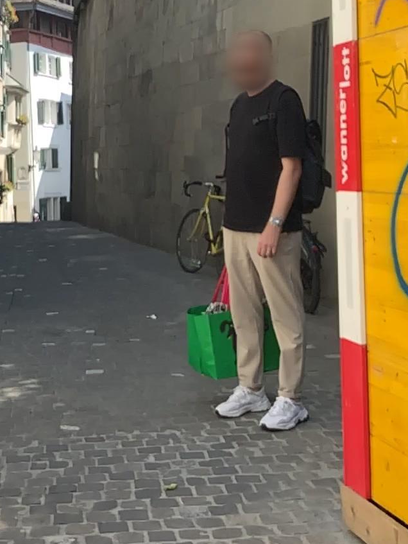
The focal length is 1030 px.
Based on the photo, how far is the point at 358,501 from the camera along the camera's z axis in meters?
3.58

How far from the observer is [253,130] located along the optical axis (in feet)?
16.1

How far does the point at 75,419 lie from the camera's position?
199 inches

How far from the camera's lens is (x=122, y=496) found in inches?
157

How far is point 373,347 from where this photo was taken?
3.48m

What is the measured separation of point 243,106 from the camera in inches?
194

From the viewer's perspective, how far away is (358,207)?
3.46 metres

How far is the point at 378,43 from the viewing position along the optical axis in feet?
10.7

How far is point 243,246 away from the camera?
5.04 m
